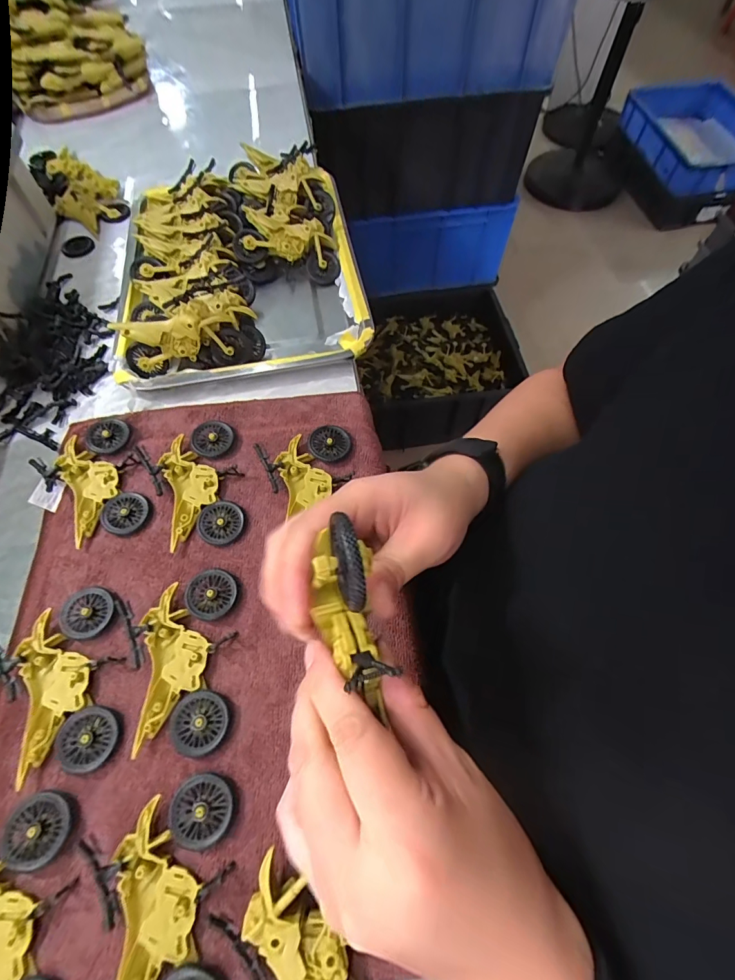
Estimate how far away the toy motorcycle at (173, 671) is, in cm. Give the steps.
Edges: (176, 583), (133, 759)
Actual size ≈ 12.7 cm
Size in pixels = √((176 − 133)² + (759 − 583)²) = 181 px
Focal length ≈ 420 px
Depth = focal length × actual size ÷ size in pixels = 420 × 12.7 ÷ 181 = 29.5 cm
